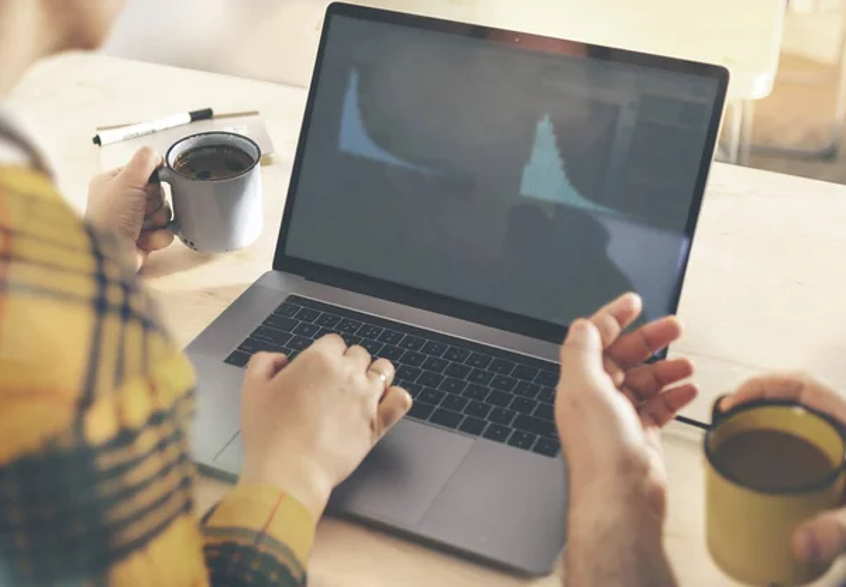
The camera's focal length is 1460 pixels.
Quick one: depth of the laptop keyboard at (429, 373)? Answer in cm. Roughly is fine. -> 118 cm
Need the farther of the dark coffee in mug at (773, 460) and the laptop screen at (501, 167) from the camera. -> the laptop screen
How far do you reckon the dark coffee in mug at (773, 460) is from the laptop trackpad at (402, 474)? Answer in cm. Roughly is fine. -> 28 cm
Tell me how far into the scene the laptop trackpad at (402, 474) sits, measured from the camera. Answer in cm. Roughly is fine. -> 109 cm
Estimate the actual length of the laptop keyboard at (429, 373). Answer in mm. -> 242 mm
